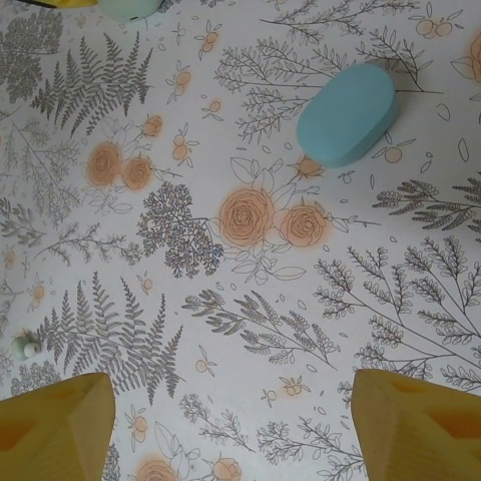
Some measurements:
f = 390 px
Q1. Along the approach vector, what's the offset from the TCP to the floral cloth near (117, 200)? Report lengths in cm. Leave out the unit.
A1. 23.6

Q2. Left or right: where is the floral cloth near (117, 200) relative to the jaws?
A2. left

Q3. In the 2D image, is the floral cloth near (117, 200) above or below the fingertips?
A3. above

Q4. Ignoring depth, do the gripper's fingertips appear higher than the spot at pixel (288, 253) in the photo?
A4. no

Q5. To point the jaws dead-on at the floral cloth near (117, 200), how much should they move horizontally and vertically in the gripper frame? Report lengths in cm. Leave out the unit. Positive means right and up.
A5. -9.0, -3.5

